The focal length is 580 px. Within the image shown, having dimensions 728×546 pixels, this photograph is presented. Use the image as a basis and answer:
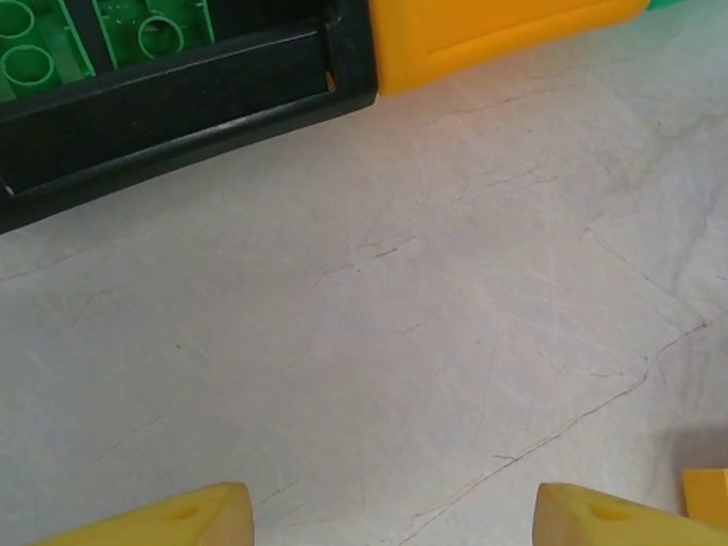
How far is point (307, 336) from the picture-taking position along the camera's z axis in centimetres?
18.1

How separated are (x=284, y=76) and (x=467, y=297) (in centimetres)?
9.1

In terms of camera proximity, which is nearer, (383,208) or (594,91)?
(383,208)

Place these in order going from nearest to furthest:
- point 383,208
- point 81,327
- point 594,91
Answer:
point 81,327 < point 383,208 < point 594,91

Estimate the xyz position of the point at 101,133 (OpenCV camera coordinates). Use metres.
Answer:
(-0.066, -0.035, 0.149)

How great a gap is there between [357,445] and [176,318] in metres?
0.067

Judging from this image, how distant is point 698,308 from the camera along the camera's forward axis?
0.214m

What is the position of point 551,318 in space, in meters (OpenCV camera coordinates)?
(0.067, 0.016, 0.200)

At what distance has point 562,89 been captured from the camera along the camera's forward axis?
23.6cm

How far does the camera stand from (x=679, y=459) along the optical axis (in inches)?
7.55

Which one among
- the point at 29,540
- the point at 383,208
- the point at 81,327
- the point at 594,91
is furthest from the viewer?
the point at 594,91

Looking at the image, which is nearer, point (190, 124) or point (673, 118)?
point (190, 124)

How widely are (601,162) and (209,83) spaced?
0.154 m

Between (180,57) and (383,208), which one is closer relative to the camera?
(180,57)

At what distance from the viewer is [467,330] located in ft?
0.631

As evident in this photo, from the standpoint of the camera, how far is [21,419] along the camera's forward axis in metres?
0.158

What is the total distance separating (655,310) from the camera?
0.688ft

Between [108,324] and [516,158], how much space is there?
15.4 centimetres

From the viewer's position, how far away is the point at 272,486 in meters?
0.164

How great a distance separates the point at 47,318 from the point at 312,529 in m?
0.097

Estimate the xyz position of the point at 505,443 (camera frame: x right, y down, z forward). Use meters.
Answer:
(0.046, 0.055, 0.182)

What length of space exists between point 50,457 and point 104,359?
2.9 cm

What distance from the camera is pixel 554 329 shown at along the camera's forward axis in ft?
0.652
